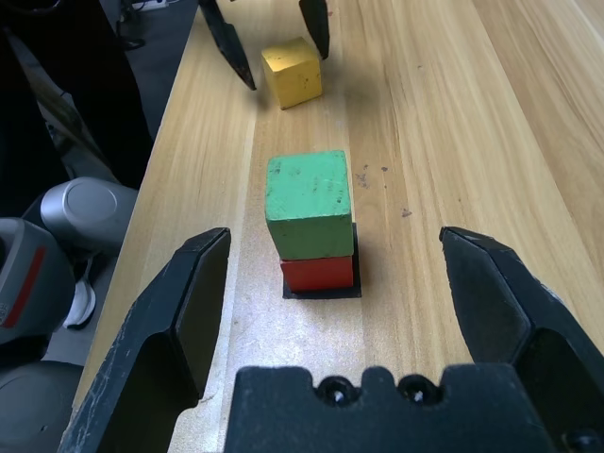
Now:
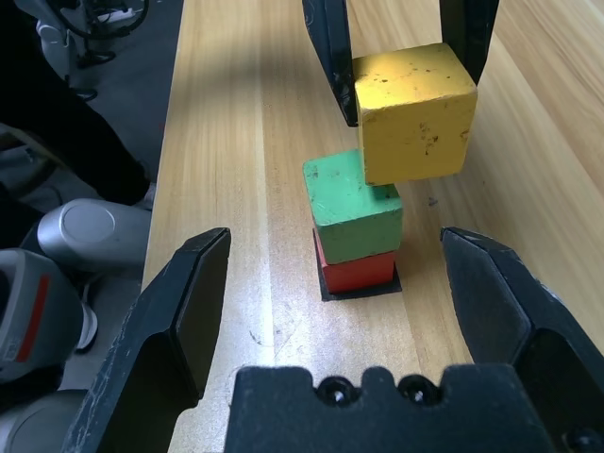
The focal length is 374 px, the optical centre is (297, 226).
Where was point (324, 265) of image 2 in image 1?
[281, 261]
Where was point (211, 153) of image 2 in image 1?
[203, 145]
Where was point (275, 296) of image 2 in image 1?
[238, 288]
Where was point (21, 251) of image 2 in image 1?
[21, 221]
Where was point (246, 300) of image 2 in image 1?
hidden
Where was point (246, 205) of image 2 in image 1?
[227, 198]
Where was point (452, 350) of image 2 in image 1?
[400, 360]
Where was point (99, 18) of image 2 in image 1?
[133, 6]
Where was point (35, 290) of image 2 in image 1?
[29, 260]
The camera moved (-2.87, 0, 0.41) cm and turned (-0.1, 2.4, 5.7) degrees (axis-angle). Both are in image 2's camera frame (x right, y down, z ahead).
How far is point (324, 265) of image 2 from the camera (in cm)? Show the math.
Match in image 1: (281, 261)
Lens distortion: small
Corrected for the turn = (281, 261) rotated by (0.1, -2.4, -5.7) degrees = (269, 263)
Parallax in x = 269 − 324 = -55 px
Pixels from centre = 269 − 297 = -28 px
Depth = (focal length × move right − pixels from centre × move ahead) / parallax = (374 × (-2.87) − (-28) × 0.41) / (-55) = (-1073.38 − (-11.48)) / (-55) = -1061.9 / (-55) = 19.3 cm
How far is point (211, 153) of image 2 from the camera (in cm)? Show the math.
Match in image 1: (203, 145)
Lens distortion: small
Corrected for the turn = (203, 145) rotated by (0.1, -2.4, -5.7) degrees = (178, 154)
Parallax in x = 178 − 211 = -33 px
Pixels from centre = 178 − 297 = -119 px
Depth = (focal length × move right − pixels from centre × move ahead) / parallax = (374 × (-2.87) − (-119) × 0.41) / (-33) = (-1073.38 − (-48.79)) / (-33) = -1024.59 / (-33) = 31.0 cm
